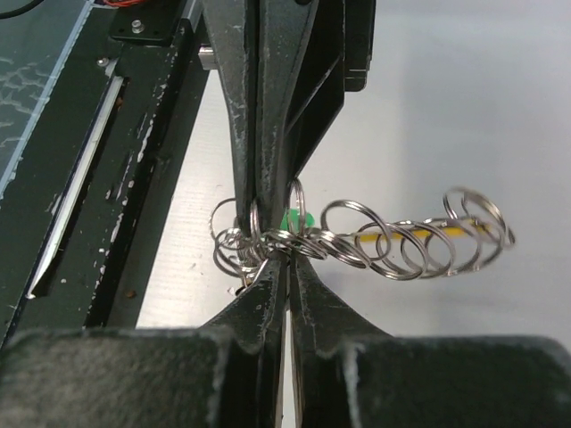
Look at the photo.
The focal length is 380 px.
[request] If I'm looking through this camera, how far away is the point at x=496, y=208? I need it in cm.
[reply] Maybe 31.8 centimetres.
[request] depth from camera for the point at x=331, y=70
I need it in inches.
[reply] Approximately 6.0 inches.
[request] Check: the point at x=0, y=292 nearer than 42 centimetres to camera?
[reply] yes
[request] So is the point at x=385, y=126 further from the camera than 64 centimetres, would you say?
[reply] no
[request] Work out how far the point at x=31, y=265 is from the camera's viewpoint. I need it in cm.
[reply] About 32.9 centimetres.
